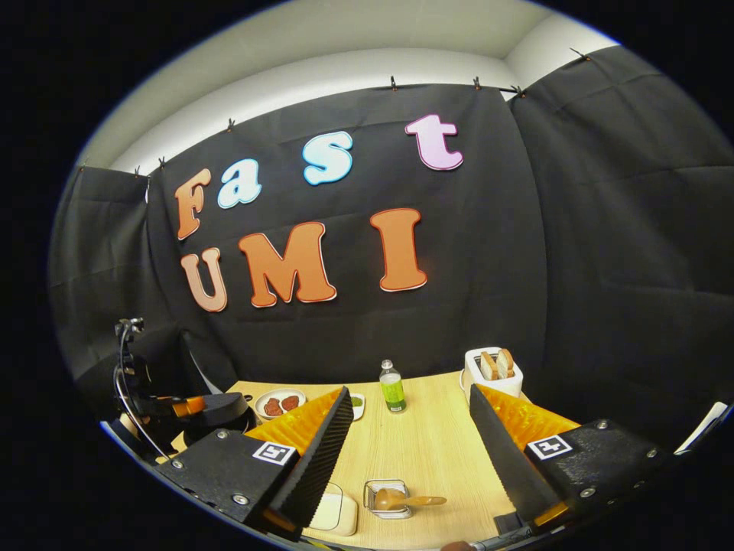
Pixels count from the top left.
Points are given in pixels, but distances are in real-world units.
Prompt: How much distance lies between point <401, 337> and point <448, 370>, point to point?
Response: 26.4cm.

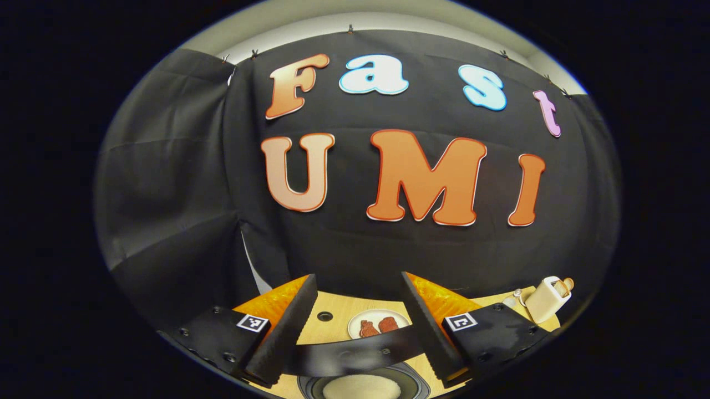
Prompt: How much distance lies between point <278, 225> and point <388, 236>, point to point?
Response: 49.7cm.

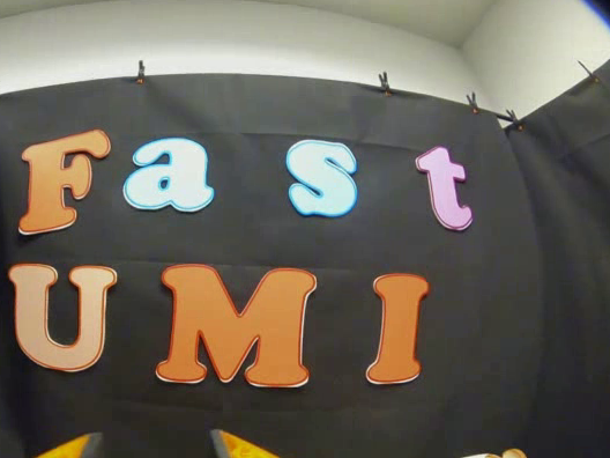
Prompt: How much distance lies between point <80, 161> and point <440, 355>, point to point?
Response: 118.5cm.

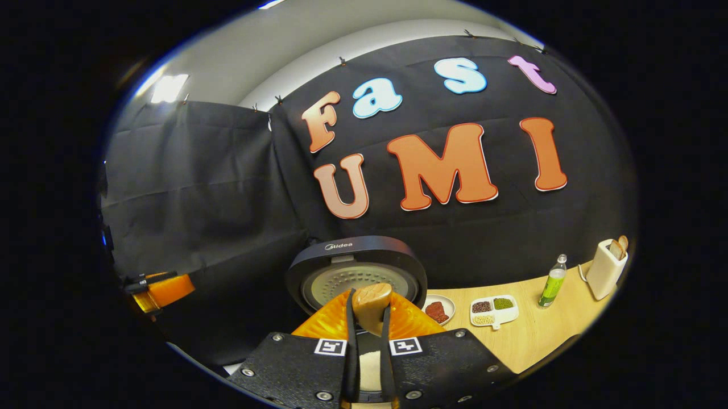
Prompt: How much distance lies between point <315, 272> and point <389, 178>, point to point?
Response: 57.9cm.

